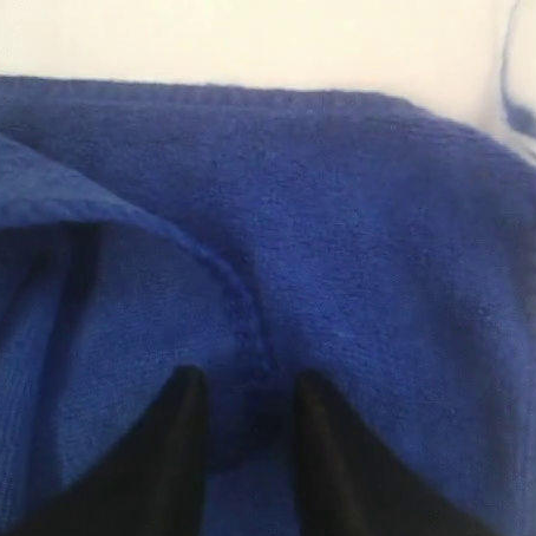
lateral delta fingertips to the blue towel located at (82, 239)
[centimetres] About 3.6 centimetres to the left, I think.
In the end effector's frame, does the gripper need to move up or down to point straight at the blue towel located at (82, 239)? You'd move up.
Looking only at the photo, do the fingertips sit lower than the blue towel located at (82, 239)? Yes.
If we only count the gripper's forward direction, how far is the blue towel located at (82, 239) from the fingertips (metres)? Still 0.021 metres.
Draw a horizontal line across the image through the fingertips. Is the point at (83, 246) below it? No.
